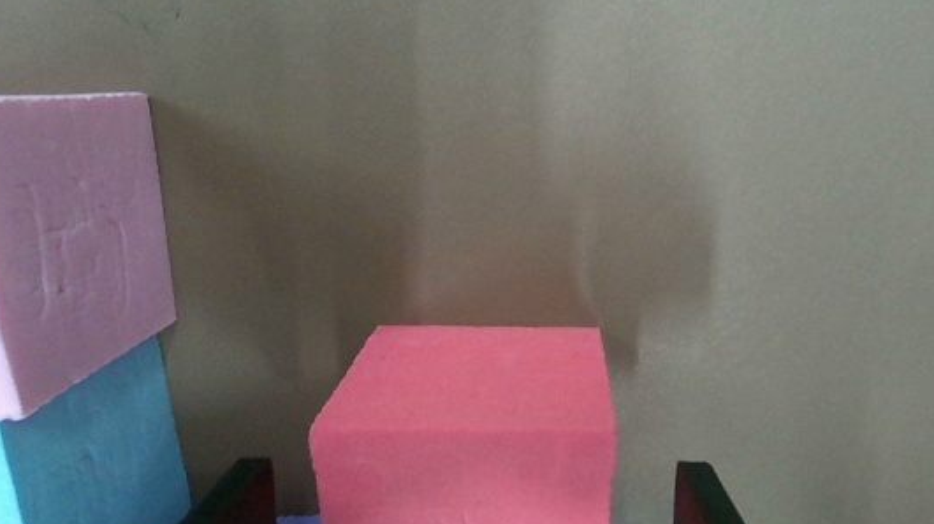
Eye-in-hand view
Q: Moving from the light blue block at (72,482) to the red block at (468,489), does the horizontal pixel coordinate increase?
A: yes
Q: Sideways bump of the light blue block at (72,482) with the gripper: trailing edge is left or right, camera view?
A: right
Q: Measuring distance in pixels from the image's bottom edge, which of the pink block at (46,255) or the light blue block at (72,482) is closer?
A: the light blue block
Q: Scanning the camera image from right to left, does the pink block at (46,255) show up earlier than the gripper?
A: no
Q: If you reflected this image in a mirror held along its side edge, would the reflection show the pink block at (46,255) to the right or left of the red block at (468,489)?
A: right
